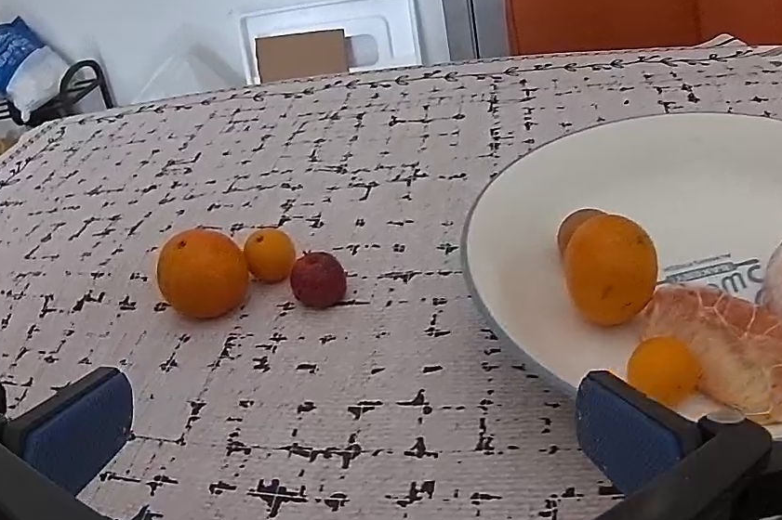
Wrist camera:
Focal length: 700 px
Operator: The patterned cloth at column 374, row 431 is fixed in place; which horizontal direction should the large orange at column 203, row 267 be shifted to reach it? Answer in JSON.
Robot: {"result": "right"}
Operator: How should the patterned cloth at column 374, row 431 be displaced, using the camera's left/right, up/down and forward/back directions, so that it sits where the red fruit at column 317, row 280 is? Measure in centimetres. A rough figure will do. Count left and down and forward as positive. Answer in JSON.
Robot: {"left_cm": 2, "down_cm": -5, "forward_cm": 6}
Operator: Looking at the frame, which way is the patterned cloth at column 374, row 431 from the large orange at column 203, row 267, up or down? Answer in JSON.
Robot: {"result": "down"}
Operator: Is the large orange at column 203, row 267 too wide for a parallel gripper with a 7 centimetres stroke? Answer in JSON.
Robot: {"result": false}
